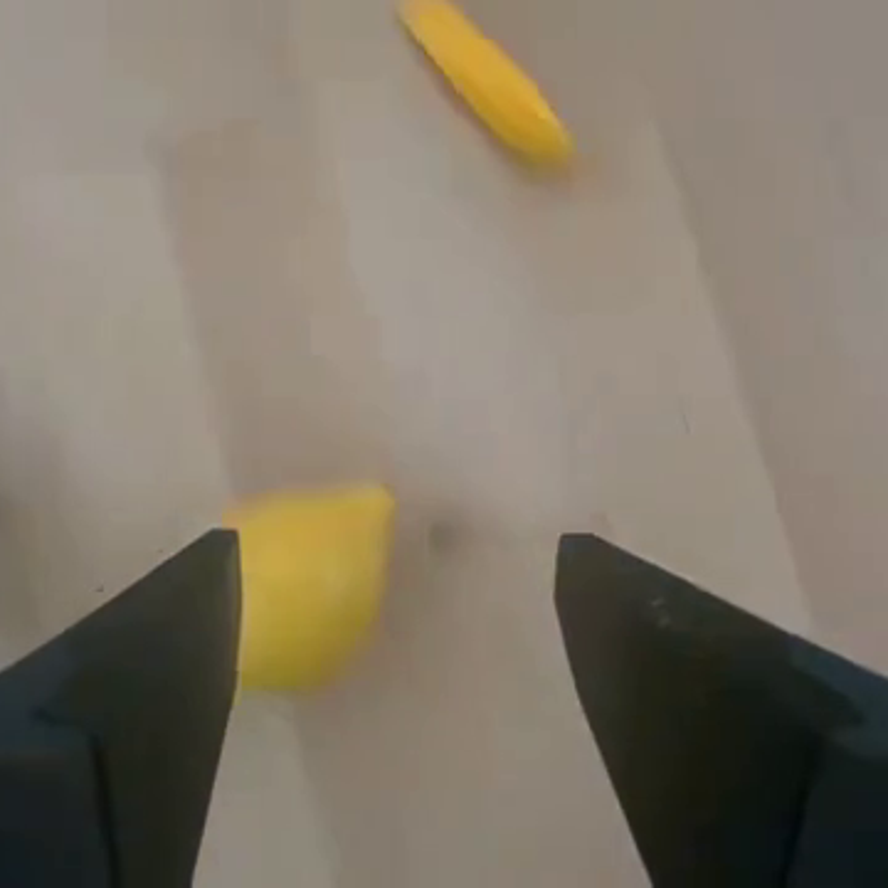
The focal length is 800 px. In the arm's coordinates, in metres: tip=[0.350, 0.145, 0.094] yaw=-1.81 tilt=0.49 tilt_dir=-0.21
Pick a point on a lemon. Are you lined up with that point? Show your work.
Lemon: pixel (304, 580)
Going straight down, the gripper lands at: (389, 561)
Error right in the picture ≈ -0.019 m
Error up in the picture ≈ -0.004 m
Picture right, in the arm's axes = (cos(yaw), sin(yaw)) = (cos(-1.81), sin(-1.81)) = (-0.237, -0.972)
Picture up, in the arm's axes = (-sin(yaw), cos(yaw)) = (0.972, -0.237)
Move = error right * picture right + error up * picture up = -0.019 * (-0.237, -0.972) + (-0.004) * (0.972, -0.237) = (0.001, 0.019) m
Goal = tip + move = (0.350, 0.145) + (0.001, 0.019) = (0.351, 0.164) m
Distance to move = sqrt(0.001^2 + 0.019^2) = 0.019 m
Lined up (within 0.02 m)? 0.019 < 0.02, so yes
